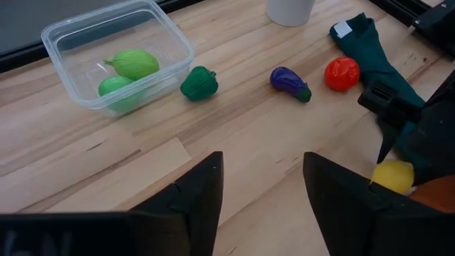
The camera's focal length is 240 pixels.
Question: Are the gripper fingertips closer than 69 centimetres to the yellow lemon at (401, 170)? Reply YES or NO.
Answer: YES

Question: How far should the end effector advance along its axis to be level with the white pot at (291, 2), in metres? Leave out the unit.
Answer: 0.409

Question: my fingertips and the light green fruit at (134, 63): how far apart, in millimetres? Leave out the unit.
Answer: 318

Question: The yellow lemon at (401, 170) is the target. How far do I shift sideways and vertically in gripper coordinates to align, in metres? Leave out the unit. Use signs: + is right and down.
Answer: [0.194, 0.107]

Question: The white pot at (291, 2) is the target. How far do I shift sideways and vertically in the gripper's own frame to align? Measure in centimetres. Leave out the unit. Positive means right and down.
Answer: [8.1, -11.2]

